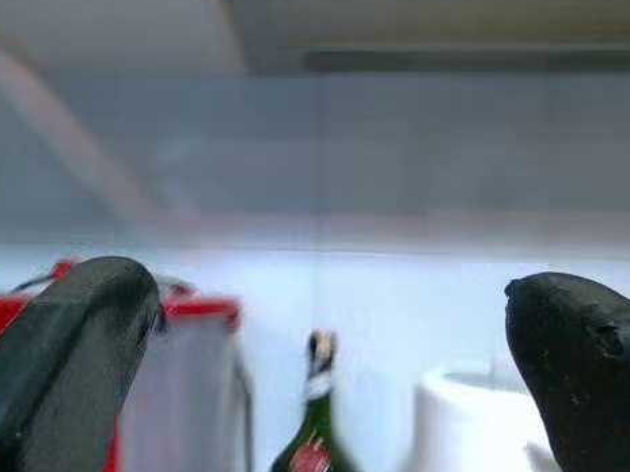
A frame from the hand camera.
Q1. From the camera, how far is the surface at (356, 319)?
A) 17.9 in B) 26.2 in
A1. B) 26.2 in

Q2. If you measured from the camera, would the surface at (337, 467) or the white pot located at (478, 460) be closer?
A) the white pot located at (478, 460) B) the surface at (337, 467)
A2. A) the white pot located at (478, 460)

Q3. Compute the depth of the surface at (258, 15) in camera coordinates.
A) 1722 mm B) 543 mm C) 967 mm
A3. B) 543 mm

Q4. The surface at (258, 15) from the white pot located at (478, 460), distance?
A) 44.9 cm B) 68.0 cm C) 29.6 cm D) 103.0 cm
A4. A) 44.9 cm

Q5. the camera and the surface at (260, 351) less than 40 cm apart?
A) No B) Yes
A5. A) No

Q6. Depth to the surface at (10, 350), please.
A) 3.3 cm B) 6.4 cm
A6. B) 6.4 cm

